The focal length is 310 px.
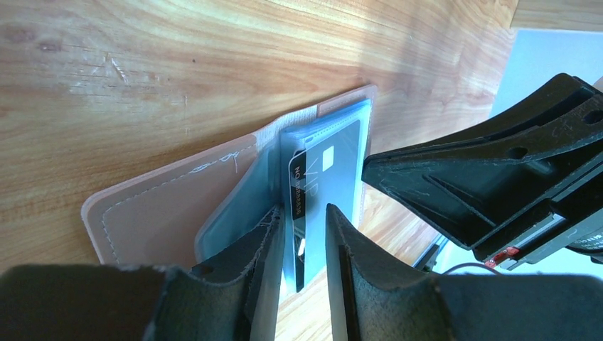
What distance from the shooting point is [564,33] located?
555mm

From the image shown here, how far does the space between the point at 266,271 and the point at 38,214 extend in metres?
0.059

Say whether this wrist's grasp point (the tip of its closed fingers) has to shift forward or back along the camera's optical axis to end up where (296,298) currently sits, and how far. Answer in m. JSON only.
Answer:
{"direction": "forward", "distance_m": 0.052}

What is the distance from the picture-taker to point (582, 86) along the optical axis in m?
0.154

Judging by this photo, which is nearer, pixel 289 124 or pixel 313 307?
pixel 289 124

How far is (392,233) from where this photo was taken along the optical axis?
1.074 ft

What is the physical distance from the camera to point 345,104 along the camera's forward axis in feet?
0.552

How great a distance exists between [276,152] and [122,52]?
69 mm

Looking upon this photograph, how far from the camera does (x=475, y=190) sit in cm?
17.2

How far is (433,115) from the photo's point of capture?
310mm

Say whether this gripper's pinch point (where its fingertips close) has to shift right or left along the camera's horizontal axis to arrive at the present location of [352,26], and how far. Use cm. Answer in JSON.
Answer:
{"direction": "right", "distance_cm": 2.4}

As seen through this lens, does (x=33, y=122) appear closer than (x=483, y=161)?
Yes

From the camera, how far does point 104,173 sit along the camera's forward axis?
0.278 ft

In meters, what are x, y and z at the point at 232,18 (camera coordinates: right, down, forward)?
(-0.024, -0.051, 0.100)

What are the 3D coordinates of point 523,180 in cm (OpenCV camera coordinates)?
(11.4, 0.3, 16.1)

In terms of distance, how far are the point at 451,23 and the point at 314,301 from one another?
25.8 cm

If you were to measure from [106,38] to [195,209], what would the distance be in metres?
0.060

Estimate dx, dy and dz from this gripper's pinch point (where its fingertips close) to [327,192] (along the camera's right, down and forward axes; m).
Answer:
(0.012, -0.007, 0.013)

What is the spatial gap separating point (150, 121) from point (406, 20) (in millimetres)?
176

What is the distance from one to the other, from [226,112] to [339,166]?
2.88 inches

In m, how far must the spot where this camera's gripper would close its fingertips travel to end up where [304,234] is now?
0.016

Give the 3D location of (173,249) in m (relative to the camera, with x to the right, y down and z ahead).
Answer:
(-0.048, 0.027, 0.110)

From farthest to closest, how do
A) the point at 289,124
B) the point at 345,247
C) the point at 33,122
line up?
1. the point at 289,124
2. the point at 345,247
3. the point at 33,122

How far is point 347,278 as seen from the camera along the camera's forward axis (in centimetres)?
7.8

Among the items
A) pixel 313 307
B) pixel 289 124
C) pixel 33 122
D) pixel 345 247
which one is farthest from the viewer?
pixel 313 307

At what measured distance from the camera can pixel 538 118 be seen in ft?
0.530
